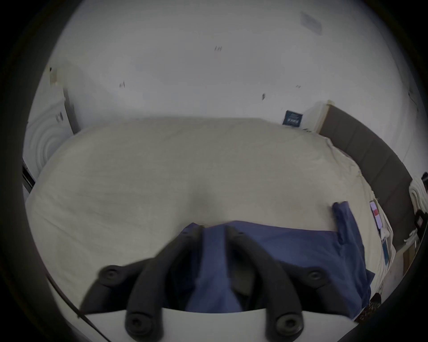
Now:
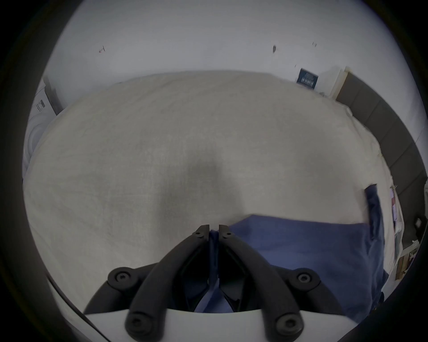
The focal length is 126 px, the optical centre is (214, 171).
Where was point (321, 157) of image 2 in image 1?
[285, 189]
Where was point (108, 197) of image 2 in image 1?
[147, 209]
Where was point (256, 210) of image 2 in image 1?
[233, 220]
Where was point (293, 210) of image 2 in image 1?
[257, 221]
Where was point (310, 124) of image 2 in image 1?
[282, 165]
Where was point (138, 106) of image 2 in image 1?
[159, 150]
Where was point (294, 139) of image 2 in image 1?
[264, 178]
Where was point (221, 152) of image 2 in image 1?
[216, 188]
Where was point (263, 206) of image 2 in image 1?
[238, 218]
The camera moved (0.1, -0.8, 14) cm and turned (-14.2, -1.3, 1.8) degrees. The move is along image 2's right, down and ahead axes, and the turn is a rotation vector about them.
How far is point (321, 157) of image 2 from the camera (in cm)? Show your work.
In image 1: (285, 189)
Lens distortion: too large to triangulate
Estimated depth ≈ 19.8 cm
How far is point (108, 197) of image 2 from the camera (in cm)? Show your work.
In image 1: (147, 209)
Lens distortion: too large to triangulate
Estimated depth ≈ 13.1 cm
